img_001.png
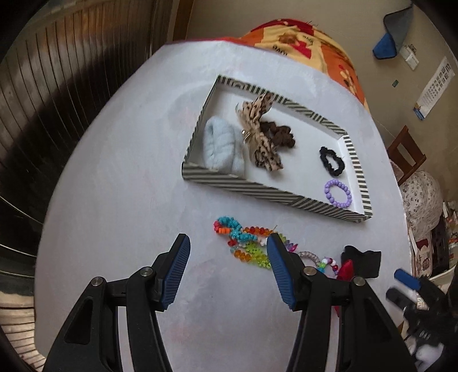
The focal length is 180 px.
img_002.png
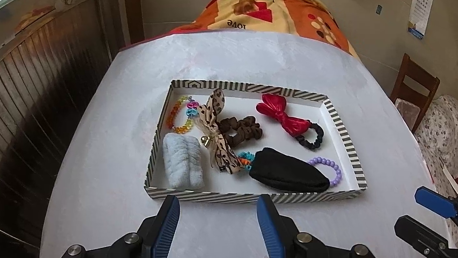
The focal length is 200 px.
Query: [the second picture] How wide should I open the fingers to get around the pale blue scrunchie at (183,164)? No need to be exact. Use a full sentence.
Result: The pale blue scrunchie at (183,164) is roughly 2 inches across.
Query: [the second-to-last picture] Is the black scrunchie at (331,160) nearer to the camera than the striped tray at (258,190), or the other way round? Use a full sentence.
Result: Of the striped tray at (258,190) and the black scrunchie at (331,160), the lower depth value goes to the striped tray.
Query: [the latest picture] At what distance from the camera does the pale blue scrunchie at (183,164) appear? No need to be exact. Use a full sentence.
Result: The pale blue scrunchie at (183,164) appears at a camera distance of 10 inches.
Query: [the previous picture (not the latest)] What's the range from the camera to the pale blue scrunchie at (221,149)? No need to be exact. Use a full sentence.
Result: The scene depth at the pale blue scrunchie at (221,149) is 8 inches.
